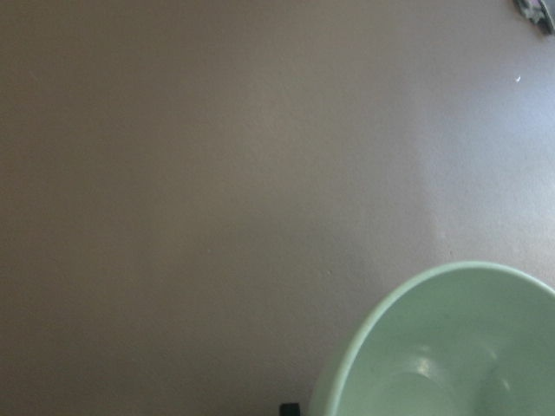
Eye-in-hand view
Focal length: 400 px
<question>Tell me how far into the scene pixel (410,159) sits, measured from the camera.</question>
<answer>0.271 meters</answer>
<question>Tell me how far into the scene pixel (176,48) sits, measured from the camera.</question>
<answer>0.230 meters</answer>
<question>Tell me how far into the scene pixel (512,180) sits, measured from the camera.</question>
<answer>0.302 meters</answer>
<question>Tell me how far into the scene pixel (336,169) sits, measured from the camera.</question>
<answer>0.247 meters</answer>
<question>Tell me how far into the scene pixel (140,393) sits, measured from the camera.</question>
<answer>0.175 meters</answer>
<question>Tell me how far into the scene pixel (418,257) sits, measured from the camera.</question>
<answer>0.250 meters</answer>
